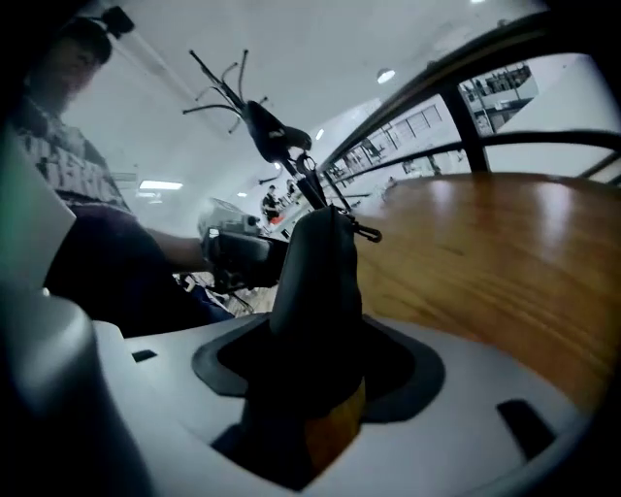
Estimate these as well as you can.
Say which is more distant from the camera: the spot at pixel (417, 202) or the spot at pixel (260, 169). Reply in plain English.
Out of the spot at pixel (417, 202) and the spot at pixel (260, 169), the one further from the camera is the spot at pixel (260, 169).
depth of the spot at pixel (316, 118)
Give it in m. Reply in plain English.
The distance between the camera and the spot at pixel (316, 118) comes out to 3.58 m.
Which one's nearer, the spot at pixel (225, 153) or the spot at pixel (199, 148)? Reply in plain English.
Checking the spot at pixel (225, 153) against the spot at pixel (199, 148), the one with less depth is the spot at pixel (199, 148).
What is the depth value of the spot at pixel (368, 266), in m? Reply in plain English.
As far as I can tell, the spot at pixel (368, 266) is 0.30 m from the camera.
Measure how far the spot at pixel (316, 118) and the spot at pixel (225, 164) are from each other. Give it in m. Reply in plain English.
The spot at pixel (316, 118) and the spot at pixel (225, 164) are 2.98 m apart.
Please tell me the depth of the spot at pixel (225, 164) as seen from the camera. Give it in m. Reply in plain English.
The z-distance from the camera to the spot at pixel (225, 164) is 3.51 m.
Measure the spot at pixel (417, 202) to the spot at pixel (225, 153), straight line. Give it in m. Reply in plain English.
The spot at pixel (417, 202) and the spot at pixel (225, 153) are 4.68 m apart.
